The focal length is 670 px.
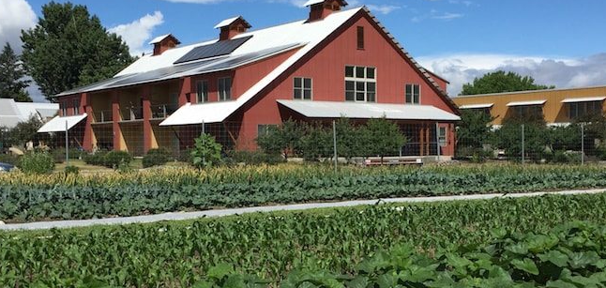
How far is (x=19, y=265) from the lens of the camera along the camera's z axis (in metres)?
7.35

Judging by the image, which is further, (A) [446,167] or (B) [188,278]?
(A) [446,167]

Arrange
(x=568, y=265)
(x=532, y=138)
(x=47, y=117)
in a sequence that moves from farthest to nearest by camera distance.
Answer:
(x=47, y=117) > (x=532, y=138) > (x=568, y=265)

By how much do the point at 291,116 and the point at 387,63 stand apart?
30.9ft

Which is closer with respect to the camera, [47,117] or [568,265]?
[568,265]

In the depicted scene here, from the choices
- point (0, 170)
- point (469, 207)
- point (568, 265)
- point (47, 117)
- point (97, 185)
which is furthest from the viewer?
point (47, 117)

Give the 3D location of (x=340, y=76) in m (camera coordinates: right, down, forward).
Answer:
(2.25, -4.10, 40.90)

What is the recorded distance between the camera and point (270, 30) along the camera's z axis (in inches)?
1873

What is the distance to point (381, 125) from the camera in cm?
3291

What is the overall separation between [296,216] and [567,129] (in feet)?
103

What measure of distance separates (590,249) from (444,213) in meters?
5.01

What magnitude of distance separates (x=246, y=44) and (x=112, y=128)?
13218 mm

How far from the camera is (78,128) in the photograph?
5507 cm

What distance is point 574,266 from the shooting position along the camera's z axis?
5745 mm

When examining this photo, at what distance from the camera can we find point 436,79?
163 feet

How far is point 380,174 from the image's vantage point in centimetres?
1875

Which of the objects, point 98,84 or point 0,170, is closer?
point 0,170

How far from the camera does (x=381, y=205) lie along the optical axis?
13.6 meters

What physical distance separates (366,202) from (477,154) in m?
22.8

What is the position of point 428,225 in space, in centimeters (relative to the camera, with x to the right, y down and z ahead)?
(193, 126, 1040)

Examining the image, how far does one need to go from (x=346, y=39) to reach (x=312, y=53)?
9.05 feet

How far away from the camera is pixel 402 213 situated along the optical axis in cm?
1145

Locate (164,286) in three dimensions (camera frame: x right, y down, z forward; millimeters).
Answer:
(-1390, 1433, 6798)
